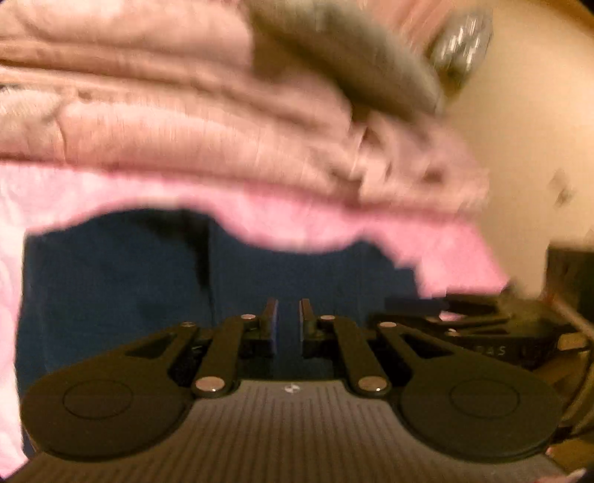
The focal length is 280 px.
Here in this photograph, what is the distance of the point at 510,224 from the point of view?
1.257 meters

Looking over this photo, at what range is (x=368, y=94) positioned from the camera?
40.5cm

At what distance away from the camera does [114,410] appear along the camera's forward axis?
43 millimetres

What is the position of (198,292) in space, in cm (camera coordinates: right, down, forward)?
(-7.8, 4.5, 21.9)

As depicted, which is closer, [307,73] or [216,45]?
[216,45]

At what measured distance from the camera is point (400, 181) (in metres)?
0.446

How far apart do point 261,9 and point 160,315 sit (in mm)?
335

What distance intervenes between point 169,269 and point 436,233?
1.876 ft

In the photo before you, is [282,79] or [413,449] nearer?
[413,449]

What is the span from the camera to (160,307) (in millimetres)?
195

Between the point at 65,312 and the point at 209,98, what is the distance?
0.246 m

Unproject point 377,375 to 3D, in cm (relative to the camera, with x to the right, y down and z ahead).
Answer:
(2.2, 3.5, 6.3)

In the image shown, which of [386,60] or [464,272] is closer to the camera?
[386,60]

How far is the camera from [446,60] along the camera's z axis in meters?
1.242

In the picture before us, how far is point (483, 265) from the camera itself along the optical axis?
0.626 metres

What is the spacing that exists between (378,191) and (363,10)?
277 mm

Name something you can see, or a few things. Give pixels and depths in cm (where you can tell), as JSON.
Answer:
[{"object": "cream wall", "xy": [520, 130], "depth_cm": 114.0}, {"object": "pink rose-patterned bedspread", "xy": [297, 222], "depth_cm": 35.4}, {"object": "dark box", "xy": [568, 268]}, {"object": "grey pillow", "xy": [353, 55], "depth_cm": 30.1}, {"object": "navy garment", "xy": [111, 290], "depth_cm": 18.1}]

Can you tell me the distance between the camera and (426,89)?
1.256 ft
